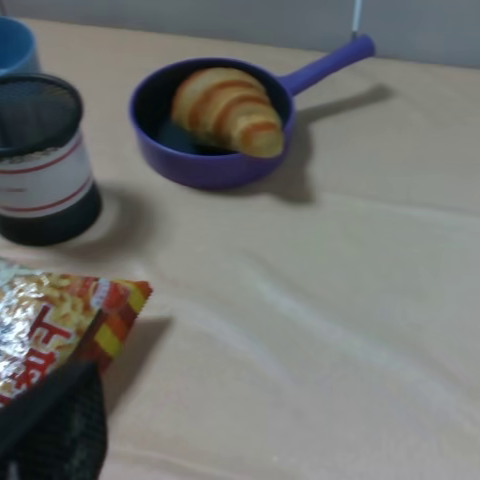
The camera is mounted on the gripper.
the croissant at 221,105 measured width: 67mm
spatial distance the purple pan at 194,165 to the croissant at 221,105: 54mm
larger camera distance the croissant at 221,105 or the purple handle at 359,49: the purple handle
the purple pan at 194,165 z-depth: 503mm
